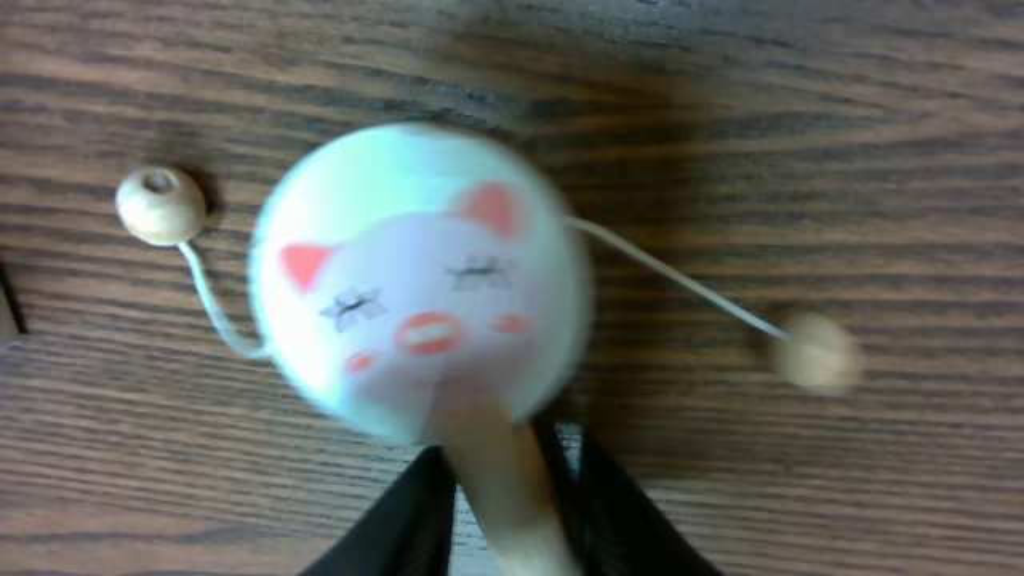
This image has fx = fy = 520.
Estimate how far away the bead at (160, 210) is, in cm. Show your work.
Actual size ≈ 1.2 cm
Edges: (160, 167), (160, 245)
Apparent size = 245 − 167 = 78 px
Distance = focal length × actual size ÷ apparent size = 520 × 1.2 ÷ 78 = 8.0 cm
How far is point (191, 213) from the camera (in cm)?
8.3
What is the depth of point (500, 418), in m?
0.083
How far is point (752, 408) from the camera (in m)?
0.088
